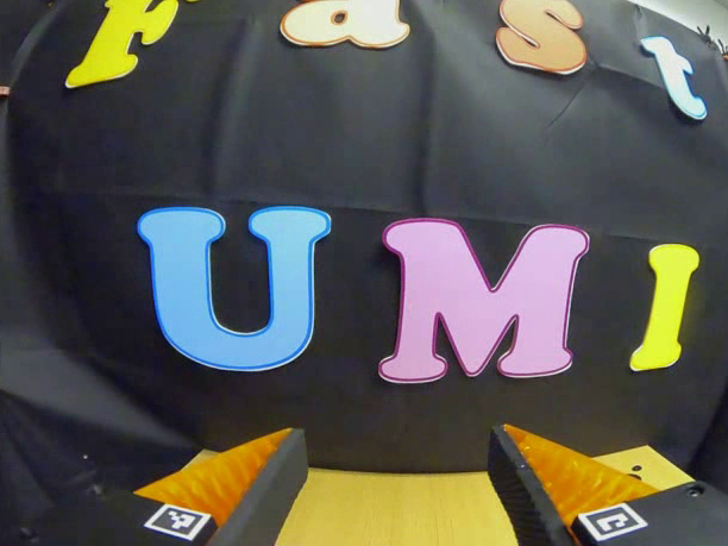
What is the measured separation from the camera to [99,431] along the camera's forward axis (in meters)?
0.661

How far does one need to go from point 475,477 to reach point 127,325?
2.637ft

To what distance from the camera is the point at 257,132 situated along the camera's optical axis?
58.6cm

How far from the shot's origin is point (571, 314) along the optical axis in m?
0.622

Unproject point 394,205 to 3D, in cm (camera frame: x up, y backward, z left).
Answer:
(12.4, -60.5, -4.8)

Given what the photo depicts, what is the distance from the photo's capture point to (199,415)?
0.694 meters

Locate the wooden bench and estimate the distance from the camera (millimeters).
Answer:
(449, 538), 506 millimeters

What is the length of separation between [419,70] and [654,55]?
24.63 inches

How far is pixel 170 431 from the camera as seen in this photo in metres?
0.709

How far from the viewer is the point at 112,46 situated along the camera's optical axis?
558 millimetres

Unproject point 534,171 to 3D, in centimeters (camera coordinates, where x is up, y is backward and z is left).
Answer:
(19.9, -59.1, -29.4)

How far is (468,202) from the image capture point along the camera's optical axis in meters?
0.599

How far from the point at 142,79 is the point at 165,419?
0.804 meters

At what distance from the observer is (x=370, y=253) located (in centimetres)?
61.9

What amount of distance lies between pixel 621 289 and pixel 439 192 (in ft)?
1.353
